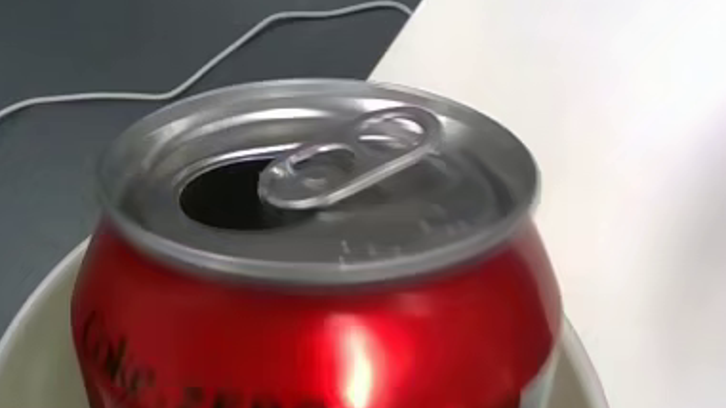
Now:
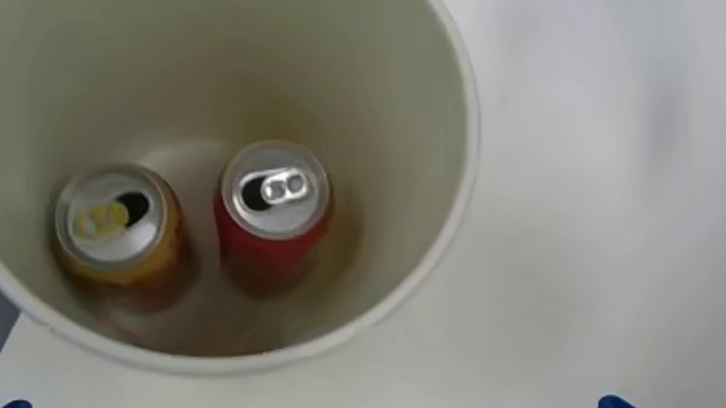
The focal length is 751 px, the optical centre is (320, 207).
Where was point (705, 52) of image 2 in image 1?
out of view
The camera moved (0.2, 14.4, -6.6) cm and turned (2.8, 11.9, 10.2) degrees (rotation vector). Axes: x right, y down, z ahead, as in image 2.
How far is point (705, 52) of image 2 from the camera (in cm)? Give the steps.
Same point in image 1: out of view, so can't triangulate
Depth ≈ 63.9 cm
